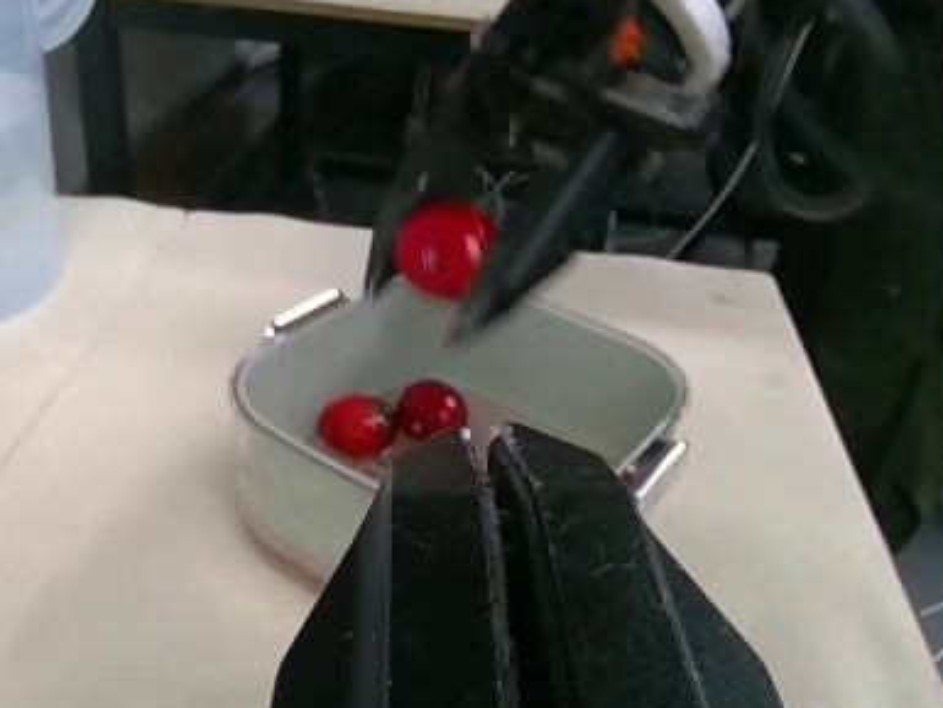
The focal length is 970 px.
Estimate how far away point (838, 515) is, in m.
0.43
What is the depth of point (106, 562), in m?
0.38
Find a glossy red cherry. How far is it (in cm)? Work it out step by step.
Position in the image: (444, 241)
Endpoints: (421, 291), (460, 203)
Apparent size = sqrt((460 - 421)^2 + (291 - 203)^2) = 96 px
Physical size ≈ 2.8 cm
Depth = focal length * physical size / apparent size = 970 * 2.8 / 96 = 28.3 cm
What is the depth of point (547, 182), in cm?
26.3
